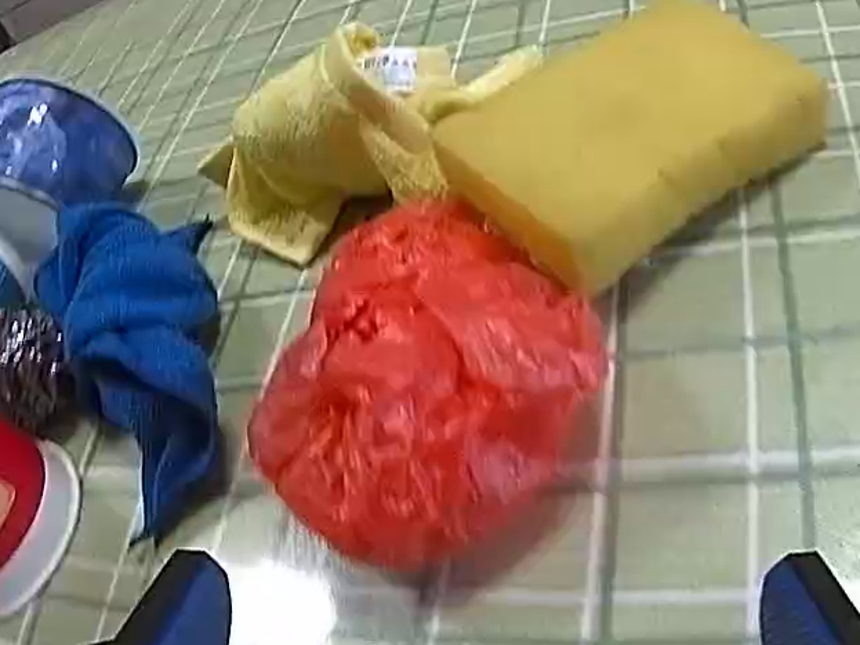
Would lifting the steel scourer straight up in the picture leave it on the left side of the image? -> yes
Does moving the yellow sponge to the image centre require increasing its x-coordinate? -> no
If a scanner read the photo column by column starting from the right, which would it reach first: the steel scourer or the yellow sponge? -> the yellow sponge
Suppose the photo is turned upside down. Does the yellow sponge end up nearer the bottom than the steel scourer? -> yes
